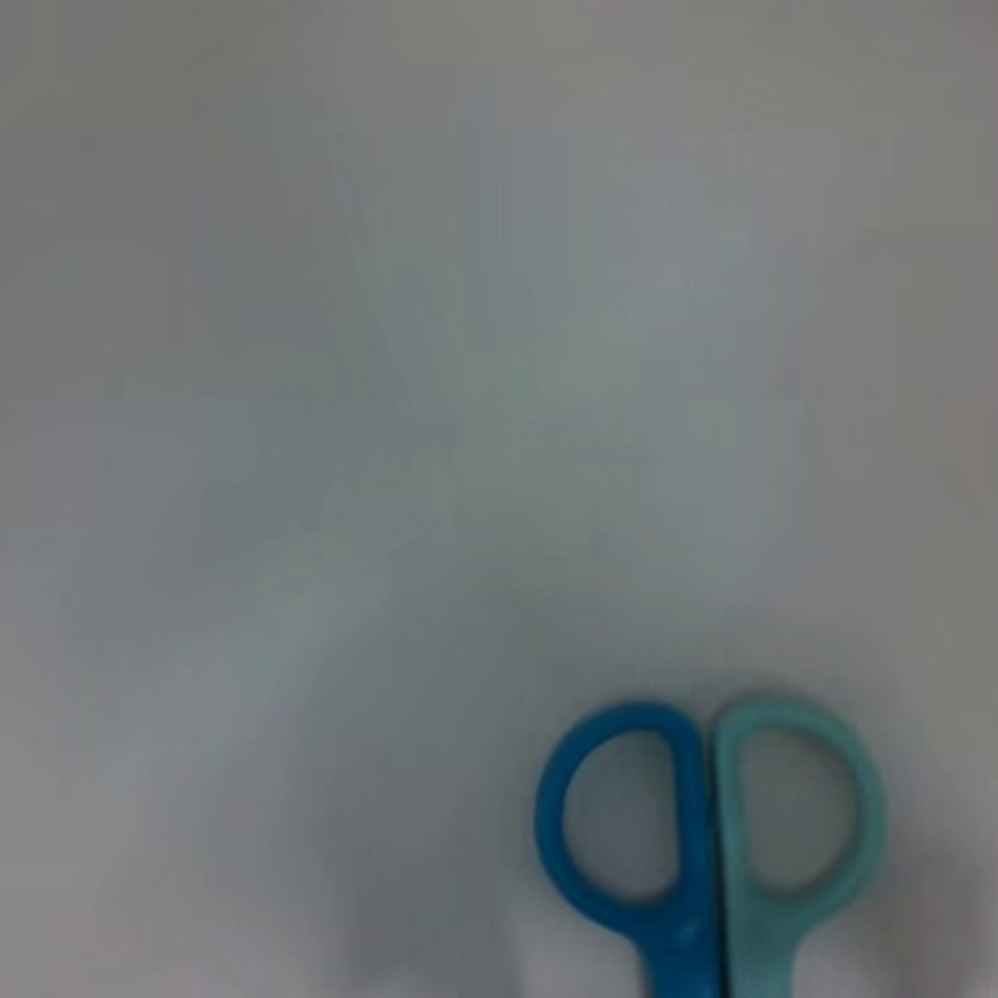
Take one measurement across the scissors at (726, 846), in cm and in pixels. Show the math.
Real size ≈ 5.2 cm
Endpoints: (537, 846), (882, 846)
Size in pixels = 882 - 537 = 345 px
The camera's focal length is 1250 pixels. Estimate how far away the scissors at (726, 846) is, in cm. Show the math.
Depth = focal length * real size / size in pixels = 1250 * 5.2 / 345 = 18.8 cm
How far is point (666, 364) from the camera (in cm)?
20.4
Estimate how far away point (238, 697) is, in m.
0.20
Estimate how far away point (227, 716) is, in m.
0.20
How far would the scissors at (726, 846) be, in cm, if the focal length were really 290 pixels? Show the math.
Depth = focal length * real size / size in pixels = 290 * 5.2 / 345 = 4.4 cm
